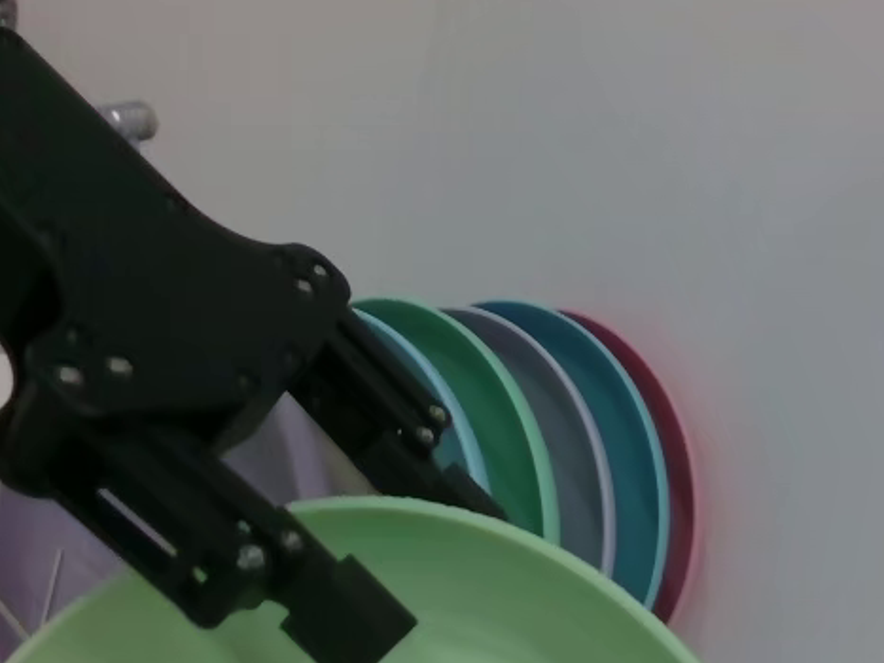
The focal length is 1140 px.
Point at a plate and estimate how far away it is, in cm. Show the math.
Location: (565, 419)
Endpoints: (495, 315), (613, 555)
Size in the image = sqrt((613 - 495)**2 + (555 - 315)**2) = 267 px
Actual size ~ 10.9 cm
Distance = focal length * actual size / size in the image = 1140 * 10.9 / 267 = 46.5 cm
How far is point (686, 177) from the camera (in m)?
0.51
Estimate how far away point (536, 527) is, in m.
0.42
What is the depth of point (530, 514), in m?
0.42
